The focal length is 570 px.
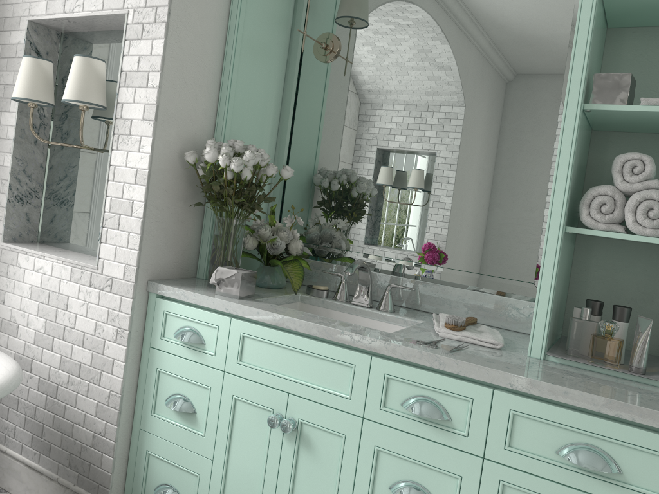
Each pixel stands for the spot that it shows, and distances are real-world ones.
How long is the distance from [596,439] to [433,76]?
1.64 metres

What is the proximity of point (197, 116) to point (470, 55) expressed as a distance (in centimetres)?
124

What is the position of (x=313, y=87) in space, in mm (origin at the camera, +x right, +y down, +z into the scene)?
(-83, -686, 2892)

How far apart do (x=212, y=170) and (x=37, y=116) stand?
1101 millimetres

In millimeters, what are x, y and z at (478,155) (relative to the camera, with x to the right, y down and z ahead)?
(646, -291, 2471)

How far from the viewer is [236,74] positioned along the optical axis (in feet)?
8.61

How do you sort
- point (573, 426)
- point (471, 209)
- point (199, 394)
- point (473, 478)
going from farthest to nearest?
point (471, 209) > point (199, 394) > point (473, 478) > point (573, 426)

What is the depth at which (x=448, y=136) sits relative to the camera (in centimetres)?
254

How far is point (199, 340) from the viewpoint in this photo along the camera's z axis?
225cm

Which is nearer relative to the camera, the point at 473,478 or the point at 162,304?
the point at 473,478

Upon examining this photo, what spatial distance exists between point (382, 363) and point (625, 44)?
1.55m

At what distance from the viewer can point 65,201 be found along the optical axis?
112 inches

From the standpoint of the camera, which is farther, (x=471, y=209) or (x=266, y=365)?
(x=471, y=209)

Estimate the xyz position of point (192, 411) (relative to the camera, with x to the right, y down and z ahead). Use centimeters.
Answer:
(-54, 75, 226)

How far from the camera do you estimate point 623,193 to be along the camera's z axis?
1.93m

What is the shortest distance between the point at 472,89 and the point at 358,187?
687 millimetres

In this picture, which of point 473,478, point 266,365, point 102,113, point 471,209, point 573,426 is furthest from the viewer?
point 102,113

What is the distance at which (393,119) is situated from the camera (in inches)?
105

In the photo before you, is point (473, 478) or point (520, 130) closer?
point (473, 478)

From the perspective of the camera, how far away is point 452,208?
8.26ft

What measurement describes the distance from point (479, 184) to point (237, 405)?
1351 millimetres

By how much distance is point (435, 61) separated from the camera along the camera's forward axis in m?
2.58

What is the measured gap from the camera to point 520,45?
7.88 ft
